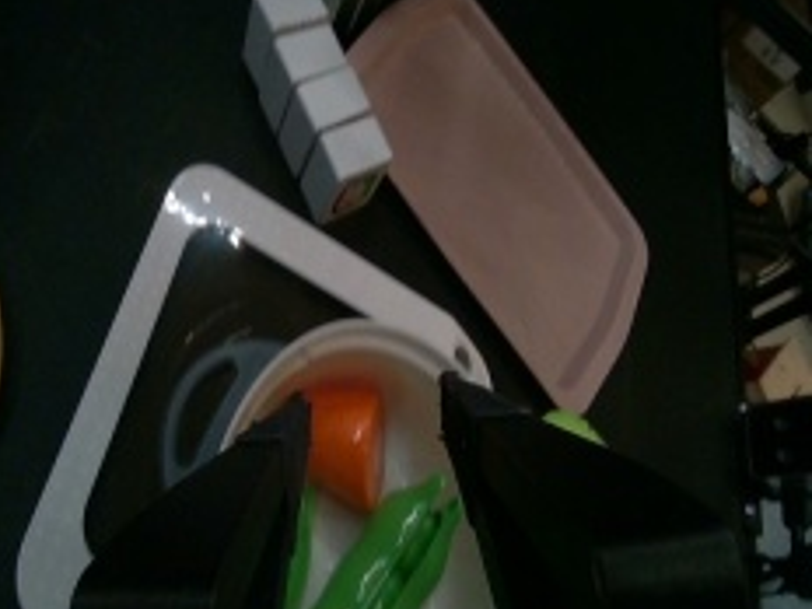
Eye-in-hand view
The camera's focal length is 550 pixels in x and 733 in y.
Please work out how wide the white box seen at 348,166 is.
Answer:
4.5cm
